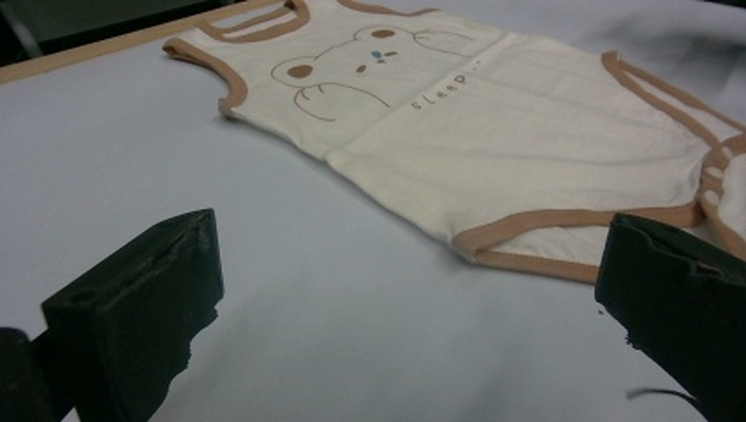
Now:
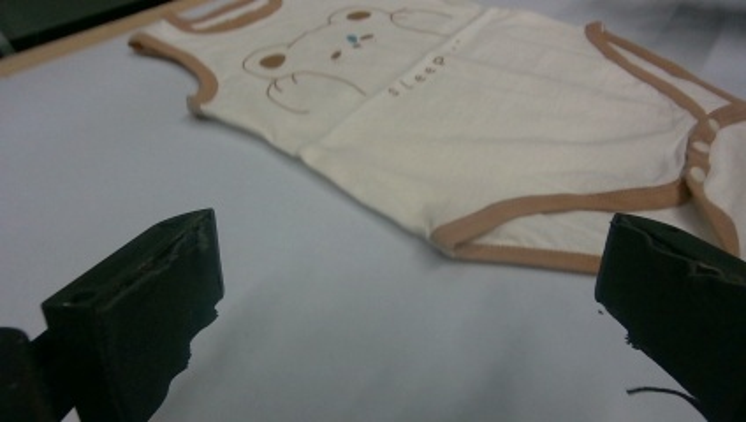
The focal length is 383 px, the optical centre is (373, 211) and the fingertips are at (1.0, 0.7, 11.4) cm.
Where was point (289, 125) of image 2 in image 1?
[316, 131]
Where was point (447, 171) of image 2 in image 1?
[468, 182]
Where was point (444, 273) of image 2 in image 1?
[462, 278]
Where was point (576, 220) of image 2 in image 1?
[592, 235]
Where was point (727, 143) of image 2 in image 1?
[740, 170]
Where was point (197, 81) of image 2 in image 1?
[228, 86]
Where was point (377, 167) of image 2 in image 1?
[400, 175]
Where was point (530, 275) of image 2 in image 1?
[547, 283]
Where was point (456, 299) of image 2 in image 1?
[475, 303]
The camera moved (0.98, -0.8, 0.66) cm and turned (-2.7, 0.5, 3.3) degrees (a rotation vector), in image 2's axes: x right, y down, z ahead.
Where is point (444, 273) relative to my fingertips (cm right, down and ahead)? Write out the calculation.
Same point in image 1: (462, 278)
Lens distortion: small
Without the rotation = (462, 278) rotated by (2.7, -0.5, -3.3) degrees = (461, 254)
Disparity in y = 254 - 273 = -19 px
Pixels from centre = 254 - 211 = 43 px
Depth = (focal length * move down - pixels from centre * move ahead) / disparity = (383 * (-0.8) - 43 * 0.66) / (-19) = (-306.4 - 28.38) / (-19) = -334.78 / (-19) = 17.6 cm
Right of the camera = (x - centre x) * depth / focal length = (444 - 373) * 17.6 / 383 = 3.3 cm
Down from the camera = (y - centre y) * depth / focal length = (273 - 211) * 17.6 / 383 = 2.8 cm
Offset = (right, down, depth) - fingertips = (3.3, 2.8, 17.6) - (1.0, 0.7, 11.4) = (2.3, 2.1, 6.2) cm
Between the fingers? no
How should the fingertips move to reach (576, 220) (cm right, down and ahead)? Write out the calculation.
Same point in image 1: (592, 235)
Lens distortion: small
Without the rotation = (592, 235) rotated by (2.7, -0.5, -3.3) degrees = (588, 204)
Disparity in y = 204 - 220 = -16 px
Pixels from centre = 204 - 211 = -7 px
Depth = (focal length * move down - pixels from centre * move ahead) / disparity = (383 * (-0.8) - (-7) * 0.66) / (-16) = (-306.4 - (-4.62)) / (-16) = -301.78 / (-16) = 18.9 cm
Right of the camera = (x - centre x) * depth / focal length = (576 - 373) * 18.9 / 383 = 10.0 cm
Down from the camera = (y - centre y) * depth / focal length = (220 - 211) * 18.9 / 383 = 0.4 cm
Offset = (right, down, depth) - fingertips = (10.0, 0.4, 18.9) - (1.0, 0.7, 11.4) = (9.0, -0.3, 7.5) cm
Between the fingers? no
